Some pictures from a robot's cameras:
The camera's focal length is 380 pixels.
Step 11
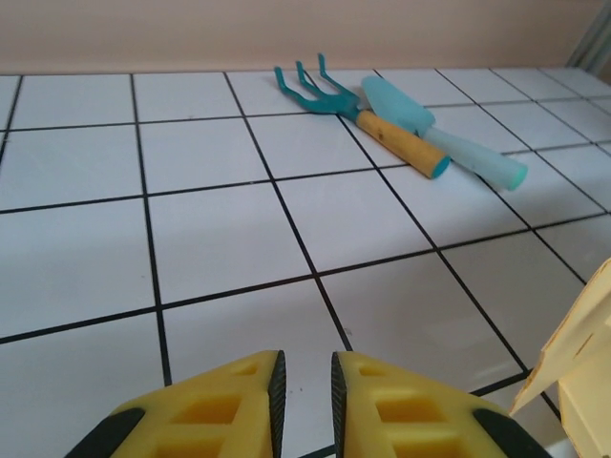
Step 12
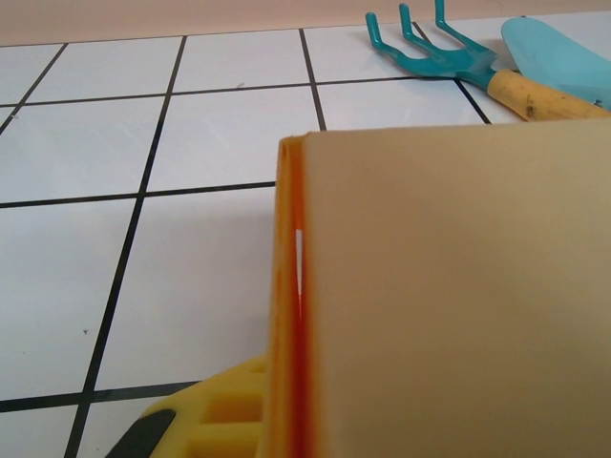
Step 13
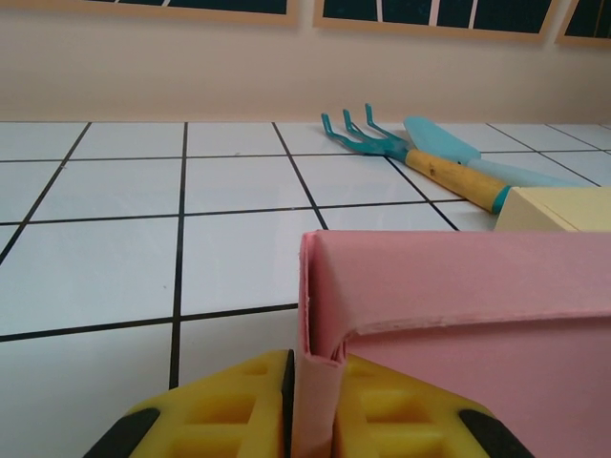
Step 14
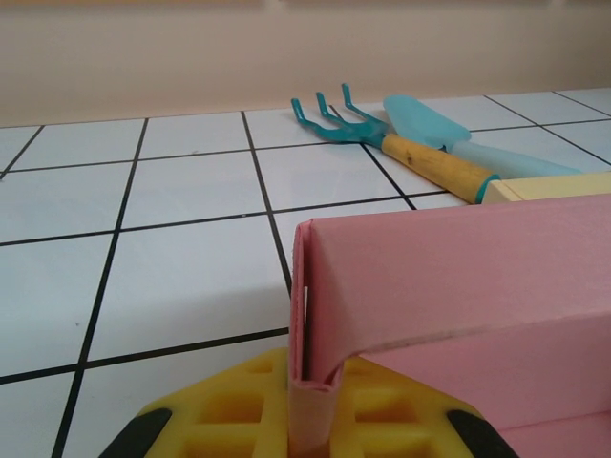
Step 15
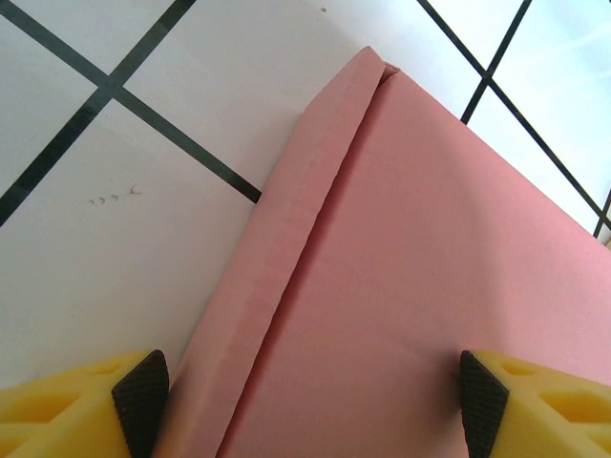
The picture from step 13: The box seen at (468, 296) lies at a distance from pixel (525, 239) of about 3 centimetres.
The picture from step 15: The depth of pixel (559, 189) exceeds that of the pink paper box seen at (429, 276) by 8 centimetres.
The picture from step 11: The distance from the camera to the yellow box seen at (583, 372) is 19 centimetres.
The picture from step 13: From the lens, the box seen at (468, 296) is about 7 centimetres away.
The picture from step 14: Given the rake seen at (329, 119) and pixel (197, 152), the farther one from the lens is the rake seen at (329, 119).
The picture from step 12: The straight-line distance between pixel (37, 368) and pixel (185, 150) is 13 centimetres.
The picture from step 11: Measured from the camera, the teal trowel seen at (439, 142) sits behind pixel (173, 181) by 7 centimetres.
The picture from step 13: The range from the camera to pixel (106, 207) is 27 centimetres.
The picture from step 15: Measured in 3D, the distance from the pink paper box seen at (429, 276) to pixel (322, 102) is 5 centimetres.
